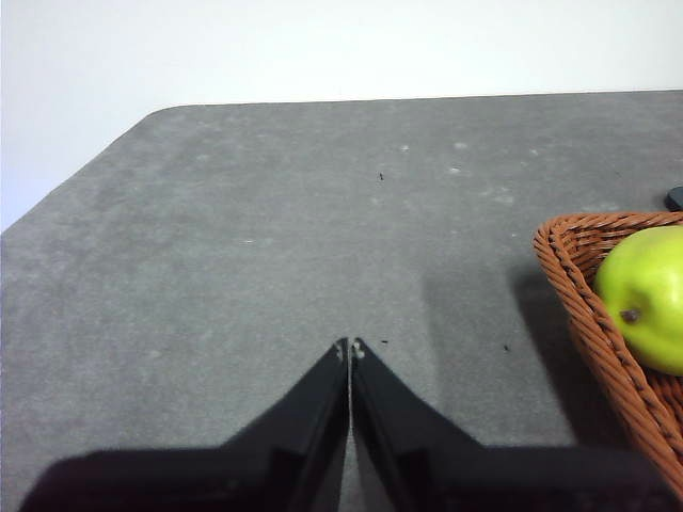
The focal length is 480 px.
Relative to the spot at pixel (209, 147), the spot at pixel (194, 82) is further back by 12.8 centimeters.
In camera coordinates, the spot at pixel (217, 184) has a depth of 50.5 centimeters.
From the spot at pixel (249, 323) to the spot at pixel (346, 328) it is 6.5 centimeters.
From where the picture was taken, the spot at pixel (614, 242) is about 29.3 centimeters away.
Straight-line distance, the spot at pixel (209, 147) to the spot at pixel (612, 245): 46.4 centimeters.
Looking through the camera, the spot at pixel (249, 323) is about 32.0 centimeters away.
